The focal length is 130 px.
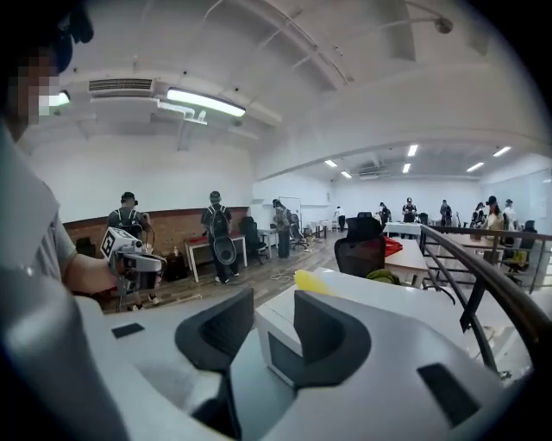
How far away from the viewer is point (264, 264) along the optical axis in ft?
9.643

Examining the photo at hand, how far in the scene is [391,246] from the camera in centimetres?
129.8

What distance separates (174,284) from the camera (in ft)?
6.259

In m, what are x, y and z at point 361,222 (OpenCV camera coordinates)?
(0.633, -0.011, 0.858)

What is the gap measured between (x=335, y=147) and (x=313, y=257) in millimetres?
2519

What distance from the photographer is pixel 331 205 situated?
6234 mm

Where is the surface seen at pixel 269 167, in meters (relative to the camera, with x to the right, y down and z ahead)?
(-0.152, -1.362, 2.976)

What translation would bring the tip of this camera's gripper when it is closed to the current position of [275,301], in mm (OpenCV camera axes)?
(6, 140, 188)

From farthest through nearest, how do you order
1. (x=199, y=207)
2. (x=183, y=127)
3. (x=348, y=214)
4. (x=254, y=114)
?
(x=348, y=214) > (x=199, y=207) > (x=254, y=114) > (x=183, y=127)

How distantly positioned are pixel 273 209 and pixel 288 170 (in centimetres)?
160.7

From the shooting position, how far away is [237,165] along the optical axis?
126.57 inches

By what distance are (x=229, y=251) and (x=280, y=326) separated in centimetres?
209.6

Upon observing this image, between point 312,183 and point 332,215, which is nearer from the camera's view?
point 312,183

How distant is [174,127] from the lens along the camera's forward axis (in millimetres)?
1992

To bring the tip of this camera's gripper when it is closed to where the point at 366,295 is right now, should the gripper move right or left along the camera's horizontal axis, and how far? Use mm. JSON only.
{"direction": "right", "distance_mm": 244}

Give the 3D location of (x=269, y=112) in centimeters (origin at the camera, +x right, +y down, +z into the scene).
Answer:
(-12.8, -226.9, 216.1)

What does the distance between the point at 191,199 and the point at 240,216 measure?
1290mm

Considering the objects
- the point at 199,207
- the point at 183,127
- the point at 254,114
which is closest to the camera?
the point at 183,127

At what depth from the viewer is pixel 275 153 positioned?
9.075 ft

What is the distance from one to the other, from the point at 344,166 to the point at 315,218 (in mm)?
2666

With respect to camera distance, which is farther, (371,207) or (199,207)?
(371,207)

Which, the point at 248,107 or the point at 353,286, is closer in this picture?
the point at 353,286

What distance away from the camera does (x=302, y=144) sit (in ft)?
7.407

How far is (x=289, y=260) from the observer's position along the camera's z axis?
3.125 m

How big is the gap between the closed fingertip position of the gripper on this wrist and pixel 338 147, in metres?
2.369

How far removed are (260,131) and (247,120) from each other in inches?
20.27

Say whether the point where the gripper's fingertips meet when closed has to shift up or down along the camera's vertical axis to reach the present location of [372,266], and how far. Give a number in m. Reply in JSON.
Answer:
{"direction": "down", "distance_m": 0.269}
